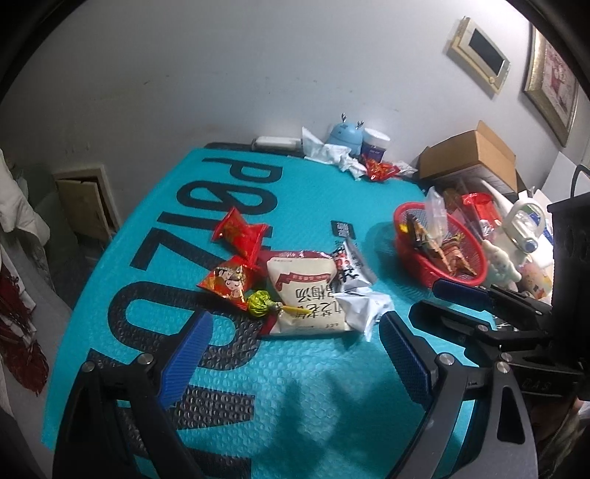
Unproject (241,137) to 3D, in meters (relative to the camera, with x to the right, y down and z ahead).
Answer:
(-0.143, -0.304, 0.552)

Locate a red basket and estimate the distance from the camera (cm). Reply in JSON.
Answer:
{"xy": [439, 271], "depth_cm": 23.8}

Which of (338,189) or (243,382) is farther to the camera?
(338,189)

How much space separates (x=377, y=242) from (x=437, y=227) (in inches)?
4.08

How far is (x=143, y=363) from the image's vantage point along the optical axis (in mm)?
64

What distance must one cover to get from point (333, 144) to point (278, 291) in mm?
428

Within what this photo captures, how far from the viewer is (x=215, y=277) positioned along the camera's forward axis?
0.740 feet

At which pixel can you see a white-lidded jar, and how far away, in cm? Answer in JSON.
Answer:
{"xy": [374, 144], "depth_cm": 50.6}

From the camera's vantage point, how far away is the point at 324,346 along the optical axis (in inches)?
8.40

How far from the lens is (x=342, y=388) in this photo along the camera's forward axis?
0.18 meters

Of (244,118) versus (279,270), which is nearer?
(279,270)

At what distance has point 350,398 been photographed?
0.579ft

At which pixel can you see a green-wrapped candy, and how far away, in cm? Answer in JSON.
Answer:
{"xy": [260, 304], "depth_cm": 21.0}

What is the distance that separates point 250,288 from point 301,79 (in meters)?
0.51

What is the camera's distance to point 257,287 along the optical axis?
24.7 centimetres

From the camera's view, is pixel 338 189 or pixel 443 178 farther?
pixel 443 178

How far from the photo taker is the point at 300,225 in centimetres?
33.7

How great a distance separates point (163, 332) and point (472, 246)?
0.46 meters

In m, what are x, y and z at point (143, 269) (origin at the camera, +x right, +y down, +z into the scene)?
(-0.180, 0.024, 0.229)

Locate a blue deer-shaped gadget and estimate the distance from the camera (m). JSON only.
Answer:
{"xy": [345, 135], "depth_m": 0.487}

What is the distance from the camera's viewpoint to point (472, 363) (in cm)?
20.5

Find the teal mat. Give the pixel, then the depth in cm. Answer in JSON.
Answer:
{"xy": [313, 387], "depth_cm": 18.1}

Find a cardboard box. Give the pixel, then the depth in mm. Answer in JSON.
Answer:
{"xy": [468, 155], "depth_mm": 381}
